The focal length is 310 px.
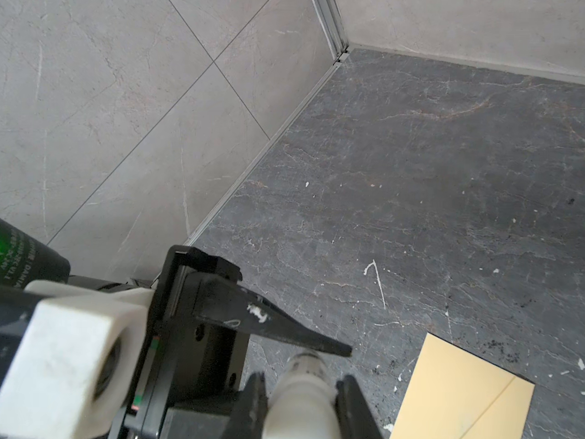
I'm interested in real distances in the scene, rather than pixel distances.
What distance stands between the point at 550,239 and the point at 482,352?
153mm

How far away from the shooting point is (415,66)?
591mm

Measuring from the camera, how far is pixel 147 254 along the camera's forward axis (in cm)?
70.7

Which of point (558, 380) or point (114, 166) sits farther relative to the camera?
point (114, 166)

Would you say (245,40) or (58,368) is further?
(245,40)

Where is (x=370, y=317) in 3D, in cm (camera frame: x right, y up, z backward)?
(10.7, -12.5, -41.7)

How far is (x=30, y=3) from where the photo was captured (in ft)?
1.432

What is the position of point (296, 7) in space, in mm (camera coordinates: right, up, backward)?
(10, 442, -671)

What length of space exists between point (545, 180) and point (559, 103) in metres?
0.125

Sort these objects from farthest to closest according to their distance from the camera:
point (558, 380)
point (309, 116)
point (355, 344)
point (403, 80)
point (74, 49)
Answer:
point (309, 116) > point (403, 80) > point (74, 49) > point (355, 344) > point (558, 380)

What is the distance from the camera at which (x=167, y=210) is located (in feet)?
2.270

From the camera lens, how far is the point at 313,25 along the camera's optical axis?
0.715 m

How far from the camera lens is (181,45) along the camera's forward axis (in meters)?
0.570

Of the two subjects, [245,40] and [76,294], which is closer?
[76,294]

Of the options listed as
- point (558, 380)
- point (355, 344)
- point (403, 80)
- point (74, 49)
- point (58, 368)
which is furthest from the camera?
point (403, 80)

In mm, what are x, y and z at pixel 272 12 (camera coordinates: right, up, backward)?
(-41, 412, -645)

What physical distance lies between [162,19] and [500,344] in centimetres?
67.7

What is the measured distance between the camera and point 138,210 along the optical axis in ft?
2.147

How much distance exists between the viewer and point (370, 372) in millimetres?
387

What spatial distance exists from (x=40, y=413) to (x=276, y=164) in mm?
594

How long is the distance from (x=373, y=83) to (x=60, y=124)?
1.869ft

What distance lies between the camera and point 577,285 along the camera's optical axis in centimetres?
32.5

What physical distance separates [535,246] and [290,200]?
382 mm
